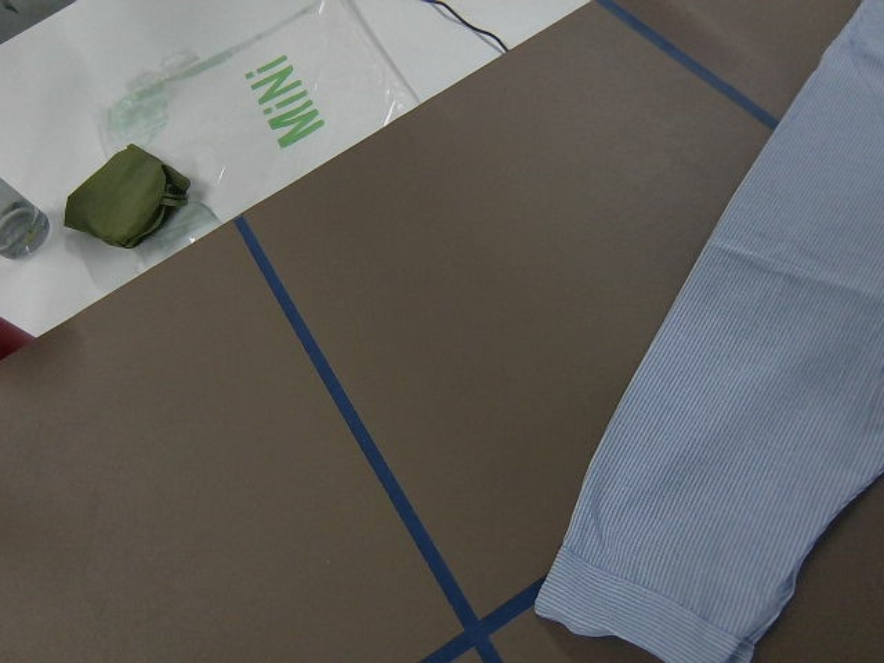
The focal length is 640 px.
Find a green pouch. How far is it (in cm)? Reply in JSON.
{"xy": [125, 194], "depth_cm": 71.5}
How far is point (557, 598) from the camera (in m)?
0.375
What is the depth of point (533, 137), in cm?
54.9
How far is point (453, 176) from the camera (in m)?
0.548
